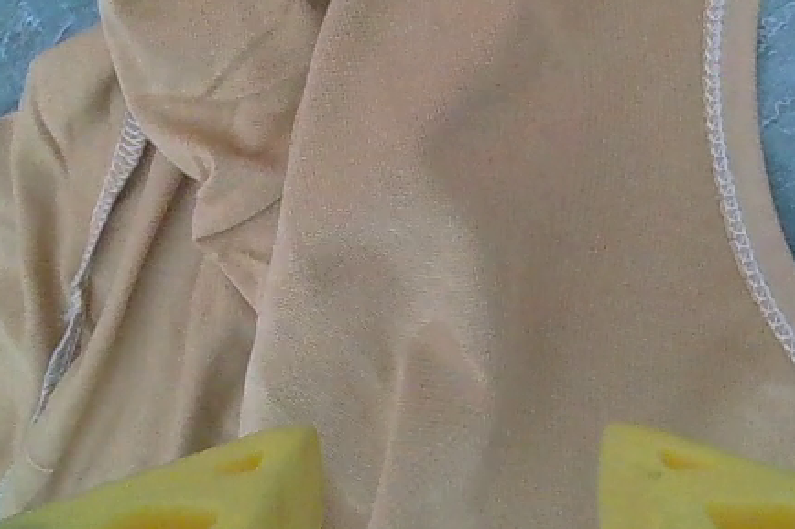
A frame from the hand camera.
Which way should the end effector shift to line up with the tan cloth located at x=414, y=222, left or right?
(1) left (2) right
(1)
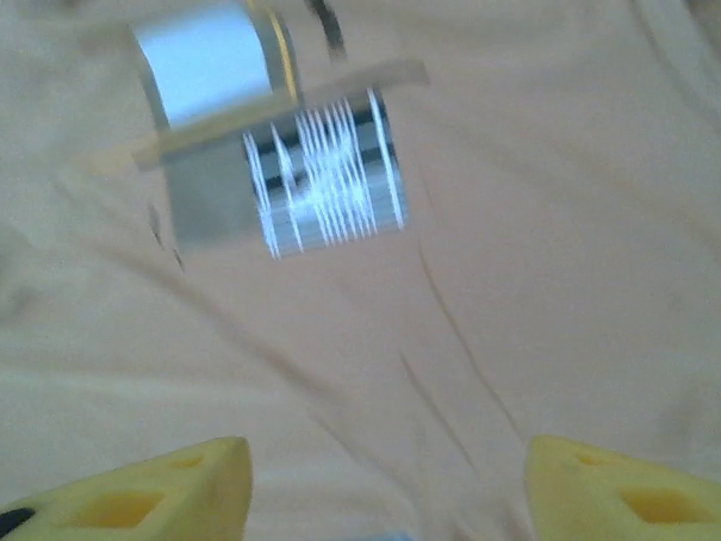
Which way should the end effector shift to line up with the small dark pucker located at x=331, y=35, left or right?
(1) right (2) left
(2)
